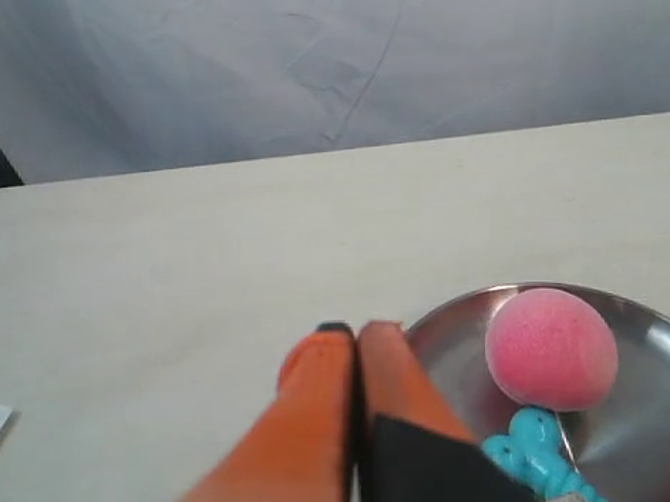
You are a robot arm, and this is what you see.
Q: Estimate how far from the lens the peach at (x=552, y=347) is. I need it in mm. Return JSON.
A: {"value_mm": 431}
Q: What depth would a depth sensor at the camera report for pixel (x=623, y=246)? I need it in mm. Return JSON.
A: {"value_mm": 593}
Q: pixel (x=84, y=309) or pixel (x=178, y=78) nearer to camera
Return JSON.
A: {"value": "pixel (x=84, y=309)"}
